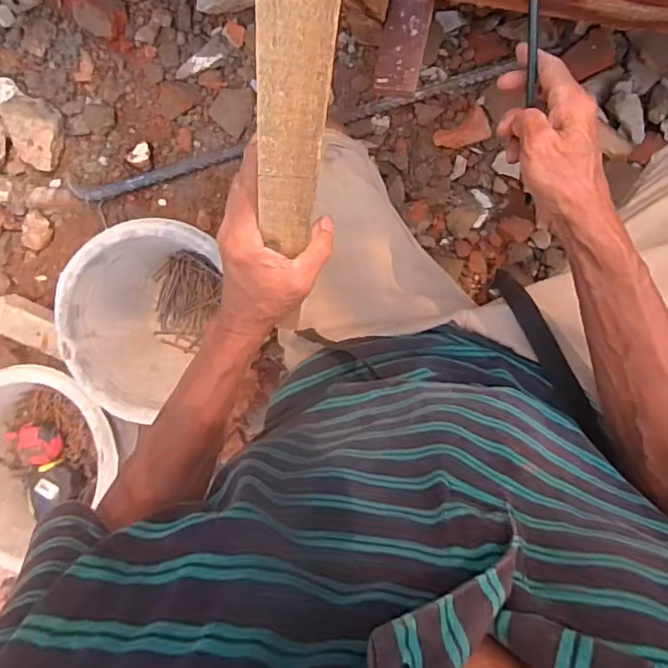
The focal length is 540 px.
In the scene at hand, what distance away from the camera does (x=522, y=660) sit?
0.691ft

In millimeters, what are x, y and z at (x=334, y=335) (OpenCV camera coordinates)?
(1, -7, 582)

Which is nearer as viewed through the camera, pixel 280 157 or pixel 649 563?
pixel 649 563

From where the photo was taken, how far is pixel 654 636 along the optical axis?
230mm

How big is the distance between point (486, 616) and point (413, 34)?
582mm

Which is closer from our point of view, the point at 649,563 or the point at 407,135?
the point at 649,563

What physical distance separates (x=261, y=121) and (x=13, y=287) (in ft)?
2.702

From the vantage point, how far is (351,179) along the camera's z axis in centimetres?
66.6

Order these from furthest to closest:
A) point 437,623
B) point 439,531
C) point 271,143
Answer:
point 271,143 > point 439,531 > point 437,623

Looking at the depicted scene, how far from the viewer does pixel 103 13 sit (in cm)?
78.4

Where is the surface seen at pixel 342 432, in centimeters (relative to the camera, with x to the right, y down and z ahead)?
(0.6, 5.7, 37.5)

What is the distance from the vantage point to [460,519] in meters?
0.260

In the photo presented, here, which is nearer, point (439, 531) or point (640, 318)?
point (439, 531)

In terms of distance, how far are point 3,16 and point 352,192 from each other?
0.695 m

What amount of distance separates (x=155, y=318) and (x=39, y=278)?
0.775ft

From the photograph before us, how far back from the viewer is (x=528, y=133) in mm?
351

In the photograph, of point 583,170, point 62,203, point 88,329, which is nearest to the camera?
point 583,170

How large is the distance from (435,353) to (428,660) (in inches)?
13.69

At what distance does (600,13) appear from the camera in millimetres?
517

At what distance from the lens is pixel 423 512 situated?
26.8 centimetres

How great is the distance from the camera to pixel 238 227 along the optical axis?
0.391 m

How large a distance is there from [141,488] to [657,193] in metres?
0.523

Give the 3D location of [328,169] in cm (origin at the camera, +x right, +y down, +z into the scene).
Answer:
(-0.8, -21.7, 66.0)
